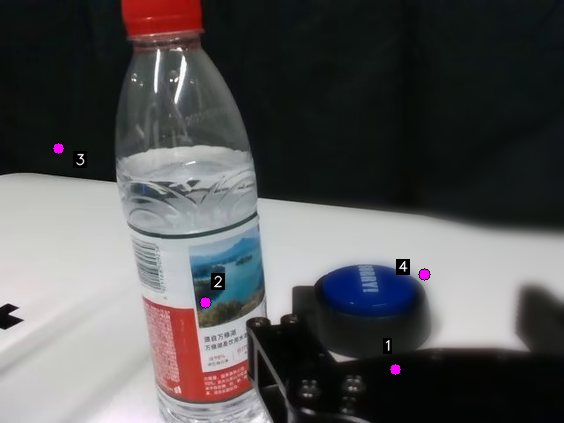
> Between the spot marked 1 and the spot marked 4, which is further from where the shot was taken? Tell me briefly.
The more distant is the spot marked 4.
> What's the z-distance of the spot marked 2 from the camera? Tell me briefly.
Close to 9.5 in.
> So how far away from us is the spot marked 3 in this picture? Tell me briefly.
The camera is 29.8 in from the spot marked 3.
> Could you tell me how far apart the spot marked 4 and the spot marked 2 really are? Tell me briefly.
Estimated: 10.6 in.
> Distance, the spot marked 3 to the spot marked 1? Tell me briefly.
They're about 29.3 in apart.
